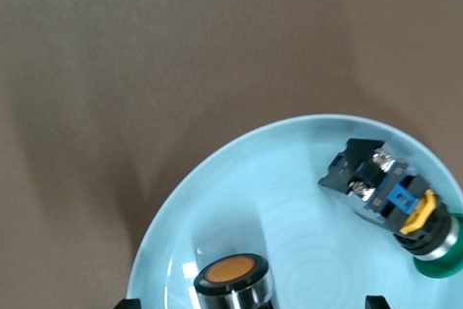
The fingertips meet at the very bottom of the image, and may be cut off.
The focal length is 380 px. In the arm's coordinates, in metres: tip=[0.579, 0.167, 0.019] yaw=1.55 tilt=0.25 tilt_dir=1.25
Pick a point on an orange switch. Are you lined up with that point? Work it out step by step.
Orange switch: pixel (241, 305)
Going straight down, the gripper lands at: (255, 304)
Offset right in the picture ≈ -0.006 m
Offset up in the picture ≈ 0.003 m
Picture right, in the arm's axes = (cos(yaw), sin(yaw)) = (cos(1.55), sin(1.55)) = (0.021, 1.000)
Picture up, in the arm's axes = (-sin(yaw), cos(yaw)) = (-1.000, 0.021)
Move = offset right · picture right + offset up · picture up = -0.006 · (0.021, 1.000) + 0.003 · (-1.000, 0.021) = (-0.003, -0.006) m
Target = tip + move = (0.579, 0.167) + (-0.003, -0.006) = (0.576, 0.161) m
Length of the move = √((-0.003)² + (-0.006)²) = 0.007 m
Lined up (within 0.02 m)? 0.007 < 0.02, so yes
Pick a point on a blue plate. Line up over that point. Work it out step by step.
Blue plate: pixel (297, 208)
Going straight down, the gripper lands at: (255, 304)
Offset right in the picture ≈ 0.028 m
Offset up in the picture ≈ 0.033 m
Picture right, in the arm's axes = (cos(yaw), sin(yaw)) = (cos(1.55), sin(1.55)) = (0.021, 1.000)
Picture up, in the arm's axes = (-sin(yaw), cos(yaw)) = (-1.000, 0.021)
Move = offset right · picture right + offset up · picture up = 0.028 · (0.021, 1.000) + 0.033 · (-1.000, 0.021) = (-0.032, 0.029) m
Target = tip + move = (0.579, 0.167) + (-0.032, 0.029) = (0.547, 0.196) m
Length of the move = √((-0.032)² + 0.029²) = 0.043 m
Lined up to begin with (within 0.02 m)? 0.043 ≥ 0.02, so no
